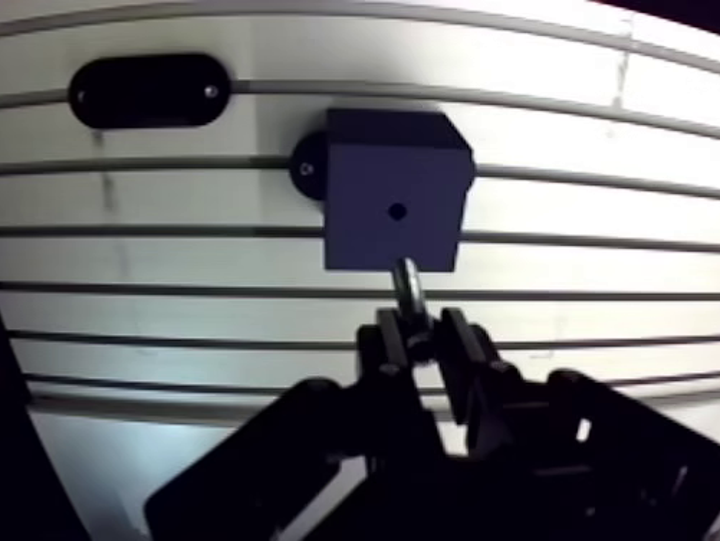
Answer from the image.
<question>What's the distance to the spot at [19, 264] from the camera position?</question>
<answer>It's 14.5 inches away.</answer>
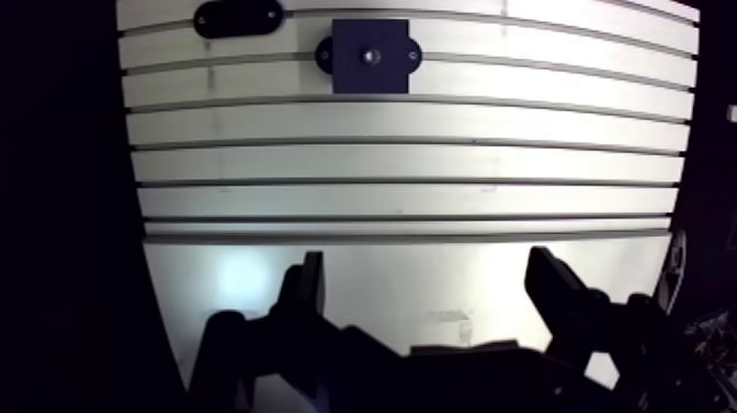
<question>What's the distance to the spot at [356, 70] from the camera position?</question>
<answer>It's 15.4 inches away.</answer>
